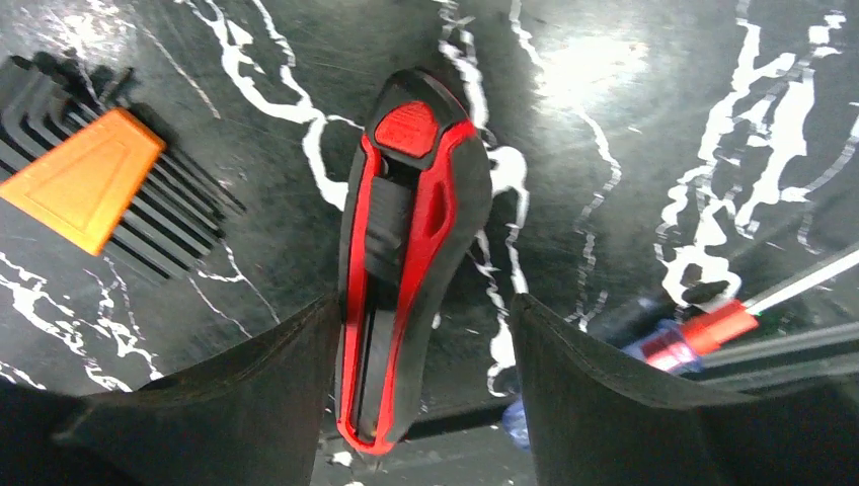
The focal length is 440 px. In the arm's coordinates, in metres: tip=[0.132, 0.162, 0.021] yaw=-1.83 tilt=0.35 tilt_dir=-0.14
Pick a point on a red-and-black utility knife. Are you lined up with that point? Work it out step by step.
Red-and-black utility knife: at (418, 201)
Spot straight below the gripper: (407, 299)
Gap right in the image ~ 0.005 m
Gap up in the image ~ 0.044 m
Image right, in the arm's axes = (cos(yaw), sin(yaw)) = (cos(-1.83), sin(-1.83)) = (-0.256, -0.967)
Image up, in the arm's axes = (-sin(yaw), cos(yaw)) = (0.967, -0.256)
Move = gap right * image right + gap up * image up = 0.005 * (-0.256, -0.967) + 0.044 * (0.967, -0.256) = (0.041, -0.016) m
Goal = tip + move = (0.132, 0.162) + (0.041, -0.016) = (0.173, 0.146) m
Length of the move = sqrt(0.041**2 + (-0.016)**2) = 0.044 m
Lined up (within 0.02 m)? 0.044 >= 0.02, so no
